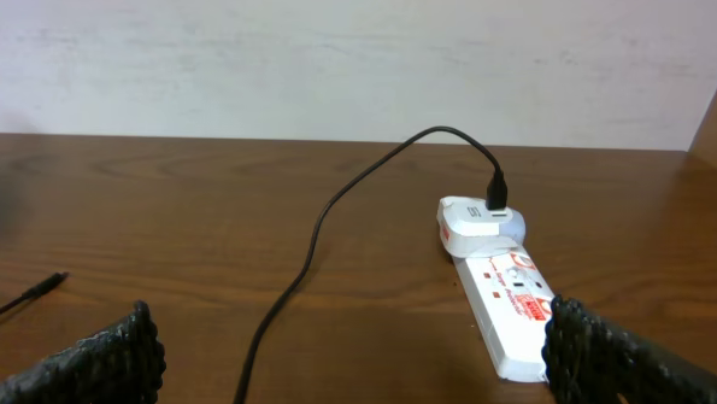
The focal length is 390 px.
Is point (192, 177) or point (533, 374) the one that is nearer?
point (533, 374)

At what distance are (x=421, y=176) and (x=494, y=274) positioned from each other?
220 millimetres

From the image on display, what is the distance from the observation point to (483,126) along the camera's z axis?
2.020ft

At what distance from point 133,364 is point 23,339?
291 millimetres

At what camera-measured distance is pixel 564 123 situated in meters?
0.619

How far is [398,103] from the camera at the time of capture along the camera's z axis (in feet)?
1.941

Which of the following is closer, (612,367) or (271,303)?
(612,367)

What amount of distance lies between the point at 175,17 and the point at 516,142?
0.536m

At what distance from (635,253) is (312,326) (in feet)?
1.086

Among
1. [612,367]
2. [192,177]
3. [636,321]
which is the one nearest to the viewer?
[612,367]

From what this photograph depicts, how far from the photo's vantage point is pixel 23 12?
1.658ft

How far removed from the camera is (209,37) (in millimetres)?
532

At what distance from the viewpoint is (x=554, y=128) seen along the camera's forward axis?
62.3 centimetres

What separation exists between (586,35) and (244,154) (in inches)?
20.13

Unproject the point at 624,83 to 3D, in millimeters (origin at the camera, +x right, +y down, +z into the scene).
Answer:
(395, -175, 589)

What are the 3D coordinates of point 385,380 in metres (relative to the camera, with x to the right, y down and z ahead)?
(0.018, 0.121, 0.265)

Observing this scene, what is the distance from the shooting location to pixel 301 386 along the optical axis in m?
0.258

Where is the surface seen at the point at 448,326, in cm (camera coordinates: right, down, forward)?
(7.0, 9.7, 30.6)

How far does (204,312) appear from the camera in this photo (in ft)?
1.012

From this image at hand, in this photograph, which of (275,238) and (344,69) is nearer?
(275,238)

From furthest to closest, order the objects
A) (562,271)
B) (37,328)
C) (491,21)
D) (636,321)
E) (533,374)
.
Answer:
(491,21)
(562,271)
(636,321)
(37,328)
(533,374)

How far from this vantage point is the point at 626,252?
39.9cm

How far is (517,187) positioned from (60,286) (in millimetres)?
502
